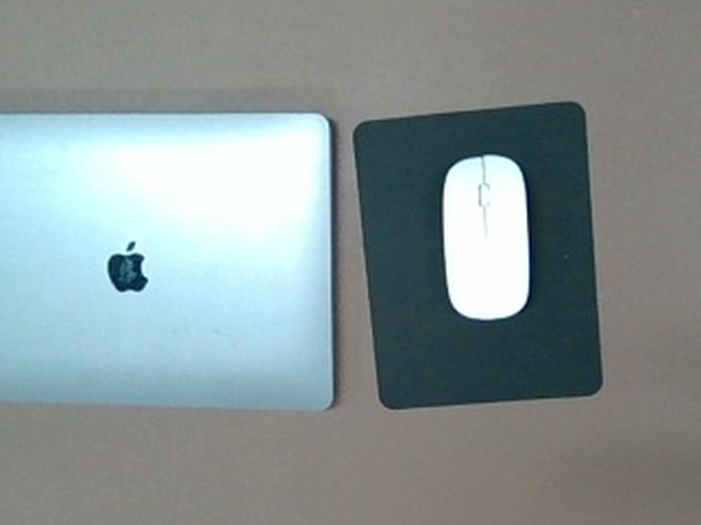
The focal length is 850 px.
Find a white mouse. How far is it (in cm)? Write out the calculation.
Location: (484, 188)
Endpoints: (483, 155), (489, 319)
Size in the image = √((489 − 483)² + (319 − 155)²) = 164 px
Real size ≈ 11.4 cm
Depth = focal length × real size ÷ size in the image = 850 × 11.4 ÷ 164 = 59.1 cm
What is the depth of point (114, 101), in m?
0.604
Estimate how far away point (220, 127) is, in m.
0.594
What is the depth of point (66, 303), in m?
0.620
